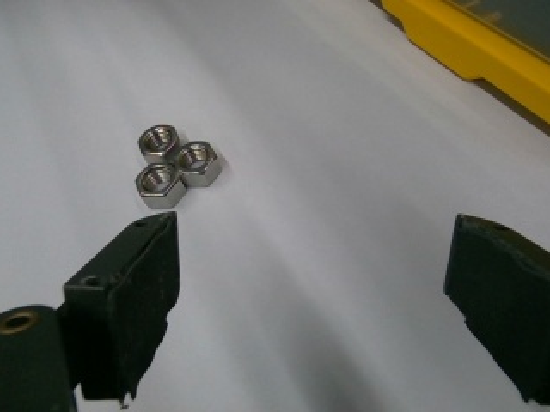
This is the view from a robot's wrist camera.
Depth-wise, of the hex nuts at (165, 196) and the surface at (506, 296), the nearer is the surface at (506, 296).
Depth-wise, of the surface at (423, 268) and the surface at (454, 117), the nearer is the surface at (423, 268).
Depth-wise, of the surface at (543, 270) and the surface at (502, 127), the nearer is the surface at (543, 270).
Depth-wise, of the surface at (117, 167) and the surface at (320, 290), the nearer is the surface at (320, 290).
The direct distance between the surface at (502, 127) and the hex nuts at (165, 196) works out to 177 mm.
